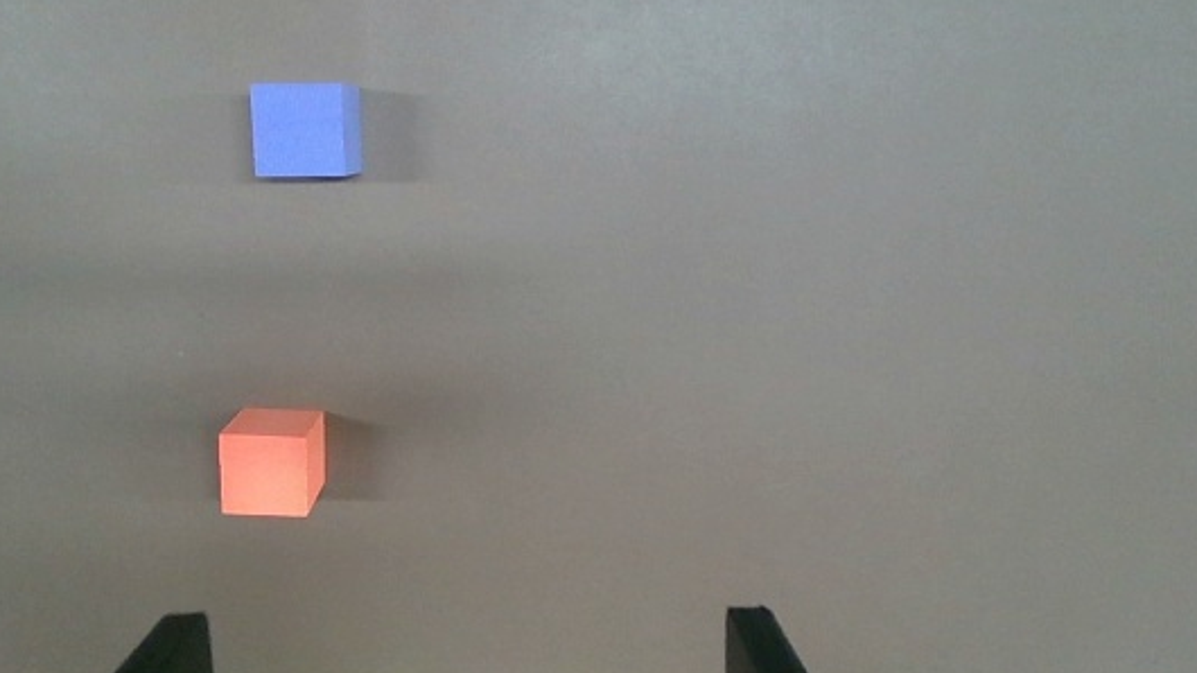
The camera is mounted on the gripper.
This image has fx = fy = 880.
Operator: would the orange block seen at (272, 461) be more than 4 cm across
Answer in JSON.
Robot: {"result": true}
Operator: Depth reading at the purple block seen at (303, 129), in cm? A rough figure will do. Answer in JSON.
Robot: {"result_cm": 57}
Operator: How far is the orange block seen at (272, 461) from me, looking through this camera, in cm? A rough figure will do. Answer in JSON.
Robot: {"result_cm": 61}
